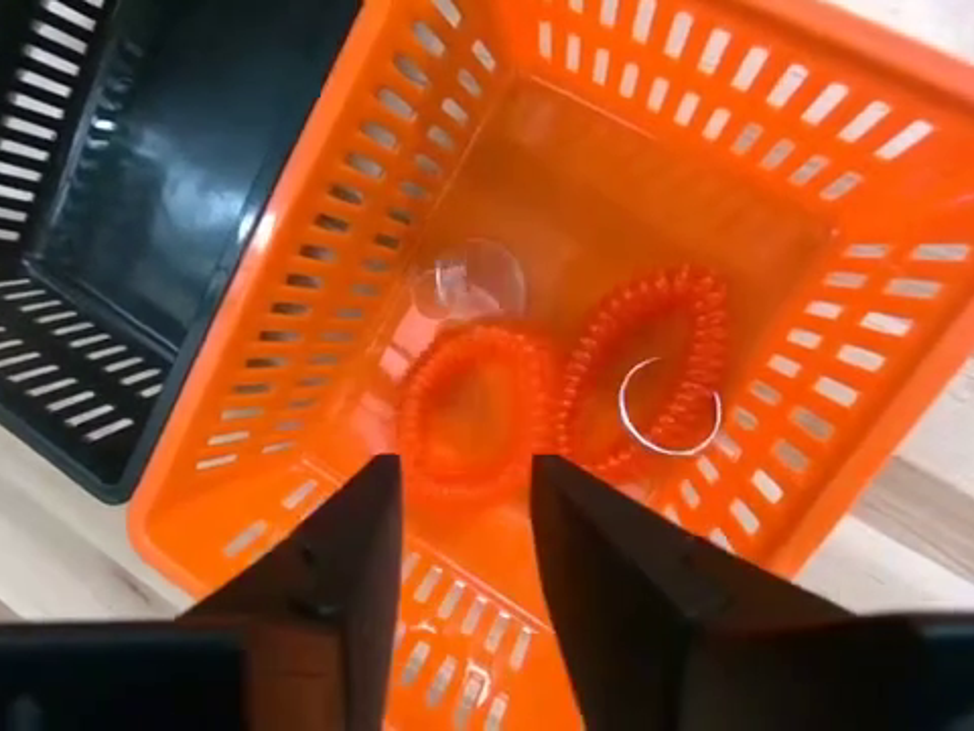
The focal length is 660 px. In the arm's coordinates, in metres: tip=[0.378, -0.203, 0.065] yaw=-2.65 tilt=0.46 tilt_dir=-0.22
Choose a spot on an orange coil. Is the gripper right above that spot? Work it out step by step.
Orange coil: pixel (457, 478)
Where the gripper would land: (540, 427)
Offset right in the picture ≈ -0.021 m
Offset up in the picture ≈ -0.015 m
Picture right, in the arm's axes = (cos(yaw), sin(yaw)) = (cos(-2.65), sin(-2.65)) = (-0.882, -0.472)
Picture up, in the arm's axes = (-sin(yaw), cos(yaw)) = (0.472, -0.882)
Move = offset right * picture right + offset up * picture up = -0.021 * (-0.882, -0.472) + (-0.015) * (0.472, -0.882) = (0.011, 0.023) m
New position = tip + move = (0.378, -0.203) + (0.011, 0.023) = (0.389, -0.180) m
Distance to move = sqrt(0.011^2 + 0.023^2) = 0.025 m
Lined up (within 0.02 m)? 0.025 >= 0.02, so no
